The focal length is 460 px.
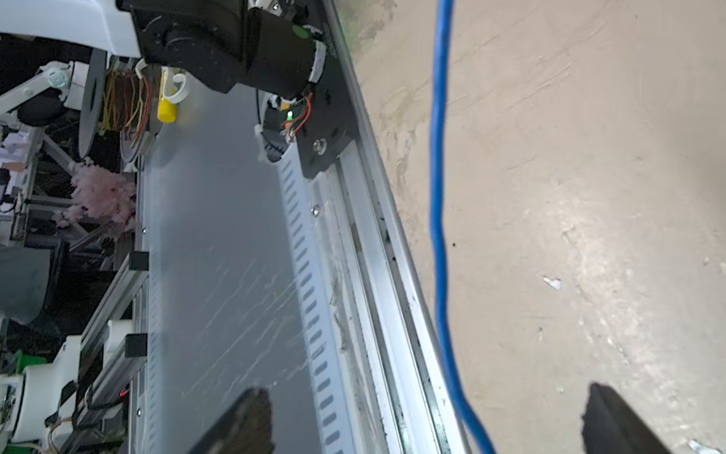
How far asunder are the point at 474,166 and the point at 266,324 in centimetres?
25.7

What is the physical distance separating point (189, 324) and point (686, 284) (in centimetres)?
53.7

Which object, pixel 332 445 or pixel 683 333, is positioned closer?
pixel 683 333

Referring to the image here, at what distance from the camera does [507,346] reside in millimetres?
235

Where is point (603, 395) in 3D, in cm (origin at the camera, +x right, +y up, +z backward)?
(4.7, -3.0, -8.8)

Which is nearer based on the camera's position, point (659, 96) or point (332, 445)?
point (659, 96)

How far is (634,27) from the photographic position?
0.613ft

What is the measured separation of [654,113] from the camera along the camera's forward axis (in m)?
0.179

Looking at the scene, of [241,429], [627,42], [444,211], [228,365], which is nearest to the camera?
[241,429]

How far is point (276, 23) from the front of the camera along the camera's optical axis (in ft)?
1.238

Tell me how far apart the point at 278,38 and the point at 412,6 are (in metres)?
0.120

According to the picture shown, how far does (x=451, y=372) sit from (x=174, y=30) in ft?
0.910

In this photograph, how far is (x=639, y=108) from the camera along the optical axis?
0.184 metres

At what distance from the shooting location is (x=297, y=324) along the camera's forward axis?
398 mm

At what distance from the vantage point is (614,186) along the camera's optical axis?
0.630 feet

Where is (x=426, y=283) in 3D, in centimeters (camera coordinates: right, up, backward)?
(4.0, -3.1, -28.5)

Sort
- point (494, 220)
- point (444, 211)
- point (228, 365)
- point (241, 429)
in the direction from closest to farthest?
1. point (241, 429)
2. point (494, 220)
3. point (444, 211)
4. point (228, 365)

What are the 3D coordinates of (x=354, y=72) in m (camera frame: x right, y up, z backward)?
(-0.006, 0.121, -0.378)

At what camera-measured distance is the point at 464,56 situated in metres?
0.275

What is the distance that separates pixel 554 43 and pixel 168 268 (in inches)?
23.67

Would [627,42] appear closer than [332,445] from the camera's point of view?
Yes

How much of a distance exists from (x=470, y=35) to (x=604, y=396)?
0.765 feet

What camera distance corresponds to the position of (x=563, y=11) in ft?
0.714
